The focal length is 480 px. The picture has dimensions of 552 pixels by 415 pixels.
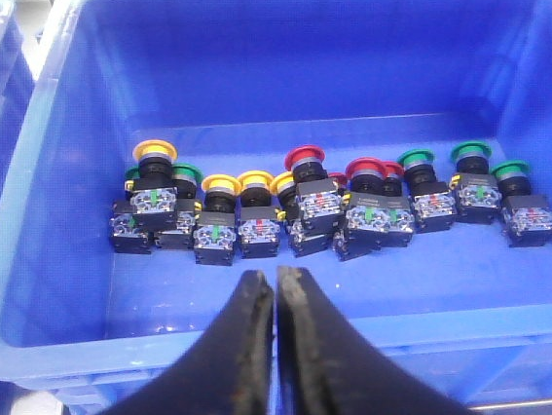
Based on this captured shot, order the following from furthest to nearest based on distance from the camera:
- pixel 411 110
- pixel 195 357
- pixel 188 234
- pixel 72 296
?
pixel 411 110, pixel 188 234, pixel 72 296, pixel 195 357

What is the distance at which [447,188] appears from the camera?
0.444 metres

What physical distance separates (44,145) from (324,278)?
24.8 centimetres

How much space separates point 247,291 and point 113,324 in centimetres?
32.1

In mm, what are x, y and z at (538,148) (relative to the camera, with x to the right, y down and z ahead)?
(245, -55, 449)

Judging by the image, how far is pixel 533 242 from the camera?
0.432 meters

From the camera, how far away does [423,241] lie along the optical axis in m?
0.445

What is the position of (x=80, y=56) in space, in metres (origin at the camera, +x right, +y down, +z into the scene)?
(-0.156, -0.120, 0.378)

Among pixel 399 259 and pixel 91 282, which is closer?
pixel 91 282

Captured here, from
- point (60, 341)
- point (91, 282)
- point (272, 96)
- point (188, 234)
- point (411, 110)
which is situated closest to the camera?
point (60, 341)

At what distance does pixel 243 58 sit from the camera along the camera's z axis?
1.510 ft

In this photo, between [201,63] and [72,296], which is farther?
[201,63]

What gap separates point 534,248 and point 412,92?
0.200 m

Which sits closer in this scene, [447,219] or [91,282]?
[91,282]

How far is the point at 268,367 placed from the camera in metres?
0.111

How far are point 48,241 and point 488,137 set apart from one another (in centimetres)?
44.6

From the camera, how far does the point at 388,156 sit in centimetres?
50.7

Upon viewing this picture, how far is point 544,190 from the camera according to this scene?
0.445 metres

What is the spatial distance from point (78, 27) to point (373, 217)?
0.283 meters

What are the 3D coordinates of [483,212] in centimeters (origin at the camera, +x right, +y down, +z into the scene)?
(19.0, 0.5, 44.1)

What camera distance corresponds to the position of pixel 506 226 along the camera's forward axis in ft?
1.438

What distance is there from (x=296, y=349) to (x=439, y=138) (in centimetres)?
47.9

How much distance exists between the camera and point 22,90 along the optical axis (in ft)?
1.296
